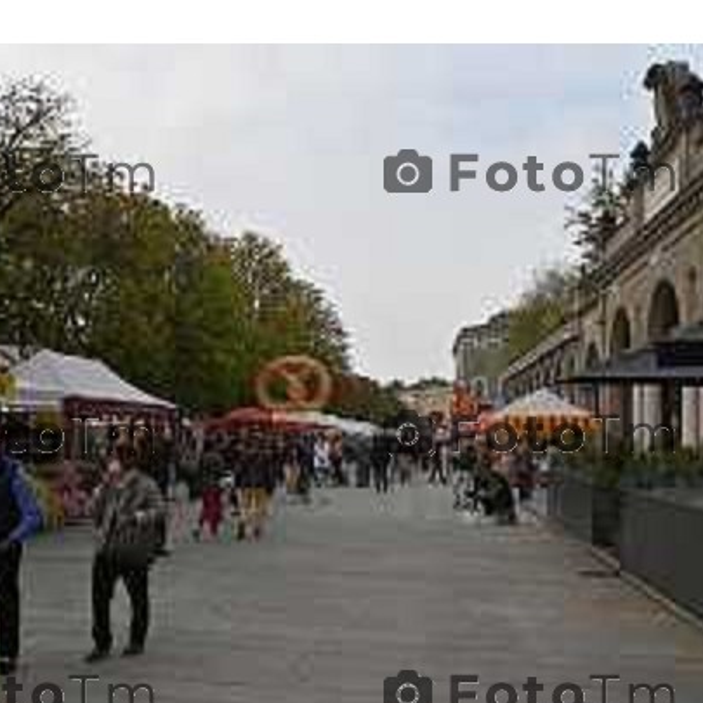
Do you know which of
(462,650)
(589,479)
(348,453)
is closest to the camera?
(462,650)

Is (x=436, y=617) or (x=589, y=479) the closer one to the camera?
(x=436, y=617)

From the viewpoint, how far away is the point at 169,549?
23.0 m

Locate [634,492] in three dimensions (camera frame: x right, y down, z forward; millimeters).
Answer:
(3449, 1715, 20176)

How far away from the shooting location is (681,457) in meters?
19.4

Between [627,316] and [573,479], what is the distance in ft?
35.8

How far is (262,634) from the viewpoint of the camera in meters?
13.6

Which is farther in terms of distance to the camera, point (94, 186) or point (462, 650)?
point (94, 186)

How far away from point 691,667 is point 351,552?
1130 centimetres

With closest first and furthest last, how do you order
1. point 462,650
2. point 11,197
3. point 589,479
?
point 462,650
point 589,479
point 11,197

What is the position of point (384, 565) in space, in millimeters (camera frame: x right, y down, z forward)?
(428, 2765, 21321)

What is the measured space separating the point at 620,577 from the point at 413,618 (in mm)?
5899

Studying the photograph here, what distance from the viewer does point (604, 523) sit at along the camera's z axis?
2487 cm

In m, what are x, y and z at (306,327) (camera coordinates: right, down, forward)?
(-2.07, -1.11, 75.52)

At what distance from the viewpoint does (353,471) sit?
208 feet

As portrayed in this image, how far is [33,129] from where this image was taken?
3295cm

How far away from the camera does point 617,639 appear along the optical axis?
552 inches

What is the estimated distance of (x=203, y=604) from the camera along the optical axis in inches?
623

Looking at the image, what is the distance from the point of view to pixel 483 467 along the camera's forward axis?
3560 cm

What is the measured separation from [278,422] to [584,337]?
9.40 meters

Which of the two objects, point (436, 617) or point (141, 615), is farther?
point (436, 617)

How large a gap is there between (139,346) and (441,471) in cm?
2487

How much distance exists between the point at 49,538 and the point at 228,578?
6.55 metres
